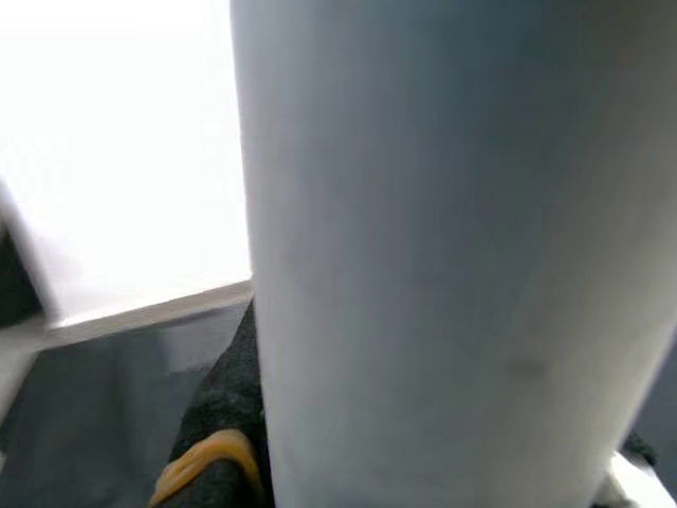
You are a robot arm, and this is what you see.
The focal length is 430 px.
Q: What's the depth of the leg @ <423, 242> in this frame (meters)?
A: 0.049
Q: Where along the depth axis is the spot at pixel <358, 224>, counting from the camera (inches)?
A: 2.0
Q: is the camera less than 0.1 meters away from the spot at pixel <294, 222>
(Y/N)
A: Y
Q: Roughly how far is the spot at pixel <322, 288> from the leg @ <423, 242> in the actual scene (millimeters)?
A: 15
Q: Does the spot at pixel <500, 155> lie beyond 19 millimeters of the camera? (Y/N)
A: Y
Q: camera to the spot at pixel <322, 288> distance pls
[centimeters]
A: 5.5
